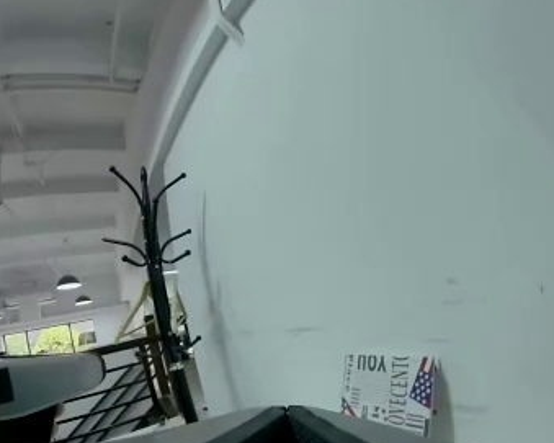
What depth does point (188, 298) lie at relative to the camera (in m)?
1.26

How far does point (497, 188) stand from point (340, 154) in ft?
0.95

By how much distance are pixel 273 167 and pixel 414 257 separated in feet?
1.41

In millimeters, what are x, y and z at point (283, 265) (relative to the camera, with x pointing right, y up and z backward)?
(17, -112, -631)

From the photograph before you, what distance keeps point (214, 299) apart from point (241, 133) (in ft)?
2.12

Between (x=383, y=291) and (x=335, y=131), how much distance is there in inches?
13.16

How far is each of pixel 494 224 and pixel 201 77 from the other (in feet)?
4.03

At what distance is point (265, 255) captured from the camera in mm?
694

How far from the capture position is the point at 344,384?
1.266 feet

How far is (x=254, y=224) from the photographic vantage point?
74.3cm

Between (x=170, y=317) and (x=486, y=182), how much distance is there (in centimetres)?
94.3

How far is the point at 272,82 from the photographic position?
0.69m

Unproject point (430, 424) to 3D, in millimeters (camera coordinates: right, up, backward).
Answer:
(225, -276, -241)

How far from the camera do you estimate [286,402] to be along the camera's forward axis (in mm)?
595

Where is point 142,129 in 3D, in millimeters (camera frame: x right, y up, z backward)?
(-1269, 927, -2273)

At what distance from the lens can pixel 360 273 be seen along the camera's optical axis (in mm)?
449

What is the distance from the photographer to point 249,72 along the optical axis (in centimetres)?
79.0

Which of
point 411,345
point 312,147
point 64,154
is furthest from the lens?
point 64,154

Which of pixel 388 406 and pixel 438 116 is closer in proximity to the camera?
pixel 388 406

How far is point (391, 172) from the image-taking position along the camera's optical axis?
0.41 m

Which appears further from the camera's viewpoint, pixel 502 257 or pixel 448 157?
pixel 448 157

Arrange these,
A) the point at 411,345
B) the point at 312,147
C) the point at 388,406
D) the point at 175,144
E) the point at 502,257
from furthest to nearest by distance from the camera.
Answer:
the point at 175,144
the point at 312,147
the point at 411,345
the point at 388,406
the point at 502,257

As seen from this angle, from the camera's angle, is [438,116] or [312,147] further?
[312,147]
